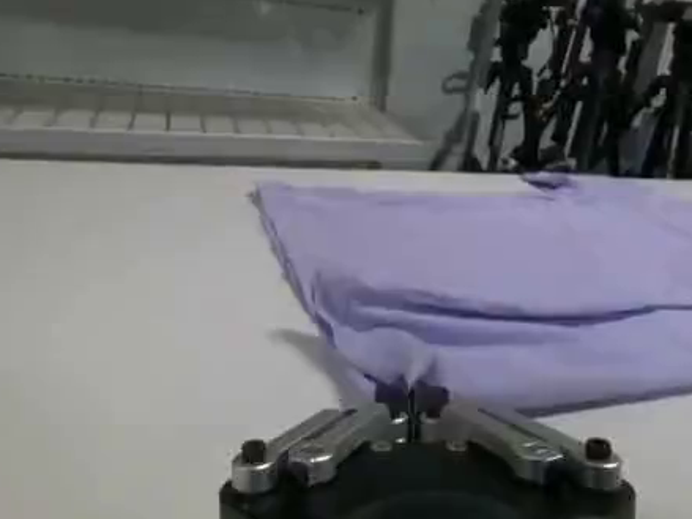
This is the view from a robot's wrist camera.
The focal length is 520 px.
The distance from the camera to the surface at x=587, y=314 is 0.327 meters.
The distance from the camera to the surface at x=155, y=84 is 1.168 meters.
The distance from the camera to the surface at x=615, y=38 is 1.199 meters.
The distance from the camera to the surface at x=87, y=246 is 0.365 meters.
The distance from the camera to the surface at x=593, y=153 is 1.420 meters.
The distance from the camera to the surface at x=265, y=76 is 1.226 meters.
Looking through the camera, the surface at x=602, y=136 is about 1.394 meters away.
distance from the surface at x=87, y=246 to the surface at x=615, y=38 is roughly 1.277 meters
